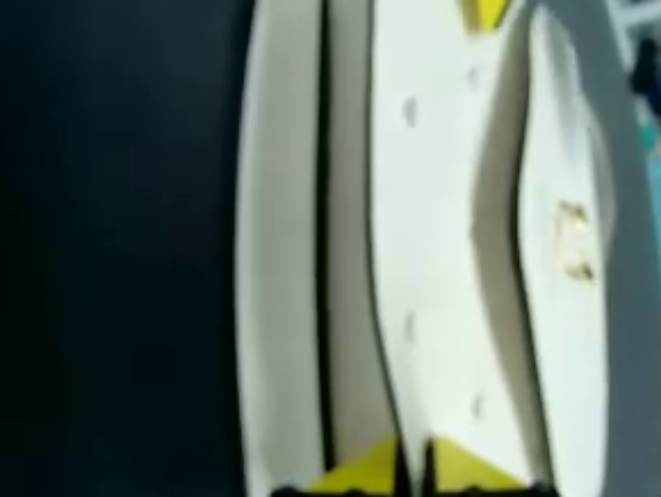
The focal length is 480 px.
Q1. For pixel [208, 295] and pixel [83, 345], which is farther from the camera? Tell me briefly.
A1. Pixel [208, 295], by depth.

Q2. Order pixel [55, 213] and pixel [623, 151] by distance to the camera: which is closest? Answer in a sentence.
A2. The nearer one is pixel [55, 213].

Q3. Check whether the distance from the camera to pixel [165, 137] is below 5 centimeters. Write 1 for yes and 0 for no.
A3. 0

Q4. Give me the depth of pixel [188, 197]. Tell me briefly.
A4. Looks like 13.0 centimeters.

